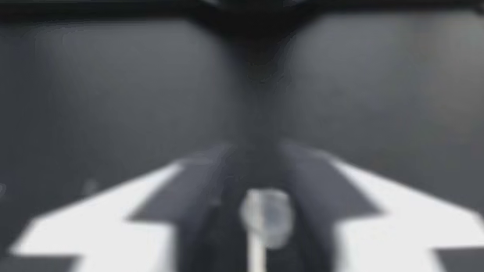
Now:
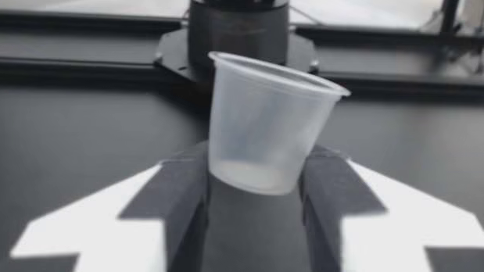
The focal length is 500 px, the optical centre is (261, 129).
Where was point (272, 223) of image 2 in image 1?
[293, 124]
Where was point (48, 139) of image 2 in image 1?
[111, 69]
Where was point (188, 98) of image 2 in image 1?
[217, 23]
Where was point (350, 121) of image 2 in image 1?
[355, 33]
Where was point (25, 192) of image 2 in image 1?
[104, 114]
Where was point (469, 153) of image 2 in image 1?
[454, 55]
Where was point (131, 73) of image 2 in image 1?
[166, 3]
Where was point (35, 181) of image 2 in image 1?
[110, 105]
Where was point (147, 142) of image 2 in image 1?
[189, 66]
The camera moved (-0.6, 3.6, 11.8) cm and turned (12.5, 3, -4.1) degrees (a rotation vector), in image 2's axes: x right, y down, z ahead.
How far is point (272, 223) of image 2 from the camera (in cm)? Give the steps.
Match in image 1: (293, 124)
Lens distortion: small
Without the rotation = (293, 124) rotated by (-12.5, -3, 4.1) degrees = (263, 236)
Disparity in y = 236 - 223 = 13 px
Pixels from centre = 236 - 129 = 107 px
Depth = (focal length * move down - pixels from centre * move ahead) / disparity = (500 * 3.6 - 107 * 11.8) / 13 = (1800 - 1262.6) / 13 = 537.4 / 13 = 41.3 cm
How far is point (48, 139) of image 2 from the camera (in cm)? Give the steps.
Match in image 1: (111, 69)
Lens distortion: small
Without the rotation = (111, 69) rotated by (-12.5, -3, 4.1) degrees = (84, 167)
Disparity in x = 84 - 48 = 36 px
Pixels from centre = 84 - 261 = -177 px
Depth = (focal length * move right - pixels from centre * move ahead) / disparity = (500 * (-0.6) - (-177) * 11.8) / 36 = (-300 - (-2088.6)) / 36 = 1788.6 / 36 = 49.7 cm
